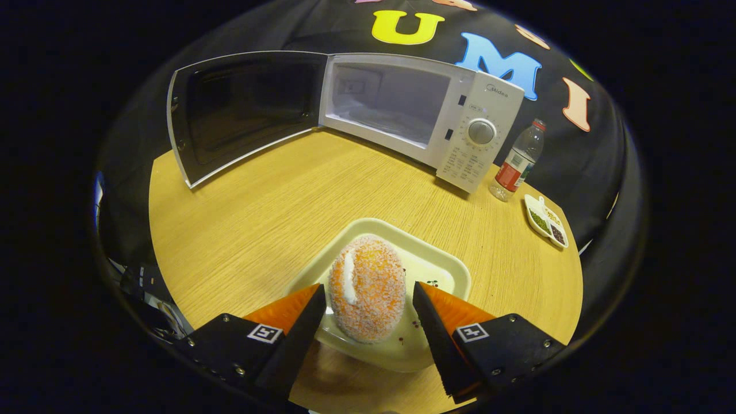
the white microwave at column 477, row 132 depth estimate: 0.213 m
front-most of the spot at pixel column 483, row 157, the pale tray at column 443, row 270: the pale tray at column 443, row 270
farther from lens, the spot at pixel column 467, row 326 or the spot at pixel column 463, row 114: the spot at pixel column 463, row 114
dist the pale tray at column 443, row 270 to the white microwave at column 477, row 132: 0.223 m
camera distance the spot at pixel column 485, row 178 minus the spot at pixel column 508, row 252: 0.176 m
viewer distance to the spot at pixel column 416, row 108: 0.296 m
